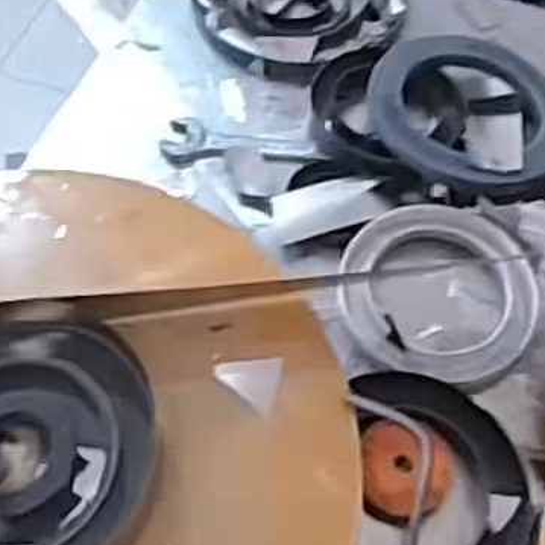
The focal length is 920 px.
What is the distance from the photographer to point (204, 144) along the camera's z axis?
713 mm

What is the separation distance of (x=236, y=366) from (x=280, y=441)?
0.167 feet

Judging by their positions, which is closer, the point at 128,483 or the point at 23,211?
the point at 128,483

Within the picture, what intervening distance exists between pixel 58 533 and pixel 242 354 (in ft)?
0.465

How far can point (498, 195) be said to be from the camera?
2.201 ft

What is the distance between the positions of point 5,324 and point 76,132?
224mm

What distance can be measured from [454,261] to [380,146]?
106 mm

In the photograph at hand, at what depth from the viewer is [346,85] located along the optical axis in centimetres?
74.6

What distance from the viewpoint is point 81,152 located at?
2.319 feet

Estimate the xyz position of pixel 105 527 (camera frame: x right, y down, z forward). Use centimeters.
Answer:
(-8.8, 13.3, 50.5)

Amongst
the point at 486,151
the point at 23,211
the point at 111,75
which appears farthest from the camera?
the point at 111,75

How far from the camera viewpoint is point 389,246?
0.653m

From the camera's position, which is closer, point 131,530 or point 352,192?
point 131,530

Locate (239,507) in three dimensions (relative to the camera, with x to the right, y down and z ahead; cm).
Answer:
(-1.8, 12.6, 52.0)

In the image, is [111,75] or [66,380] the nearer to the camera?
[66,380]

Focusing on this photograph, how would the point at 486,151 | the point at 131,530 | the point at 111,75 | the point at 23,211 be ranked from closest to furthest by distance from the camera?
the point at 131,530 < the point at 23,211 < the point at 486,151 < the point at 111,75

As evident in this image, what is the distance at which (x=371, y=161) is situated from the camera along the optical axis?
68.8cm

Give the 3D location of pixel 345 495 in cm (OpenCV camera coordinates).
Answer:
(4.0, 12.1, 52.3)

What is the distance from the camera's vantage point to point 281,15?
0.790 m

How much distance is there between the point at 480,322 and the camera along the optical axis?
63.4 centimetres

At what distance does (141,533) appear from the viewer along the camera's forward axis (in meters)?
0.508

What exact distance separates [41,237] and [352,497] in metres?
0.255

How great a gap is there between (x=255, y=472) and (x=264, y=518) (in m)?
0.025
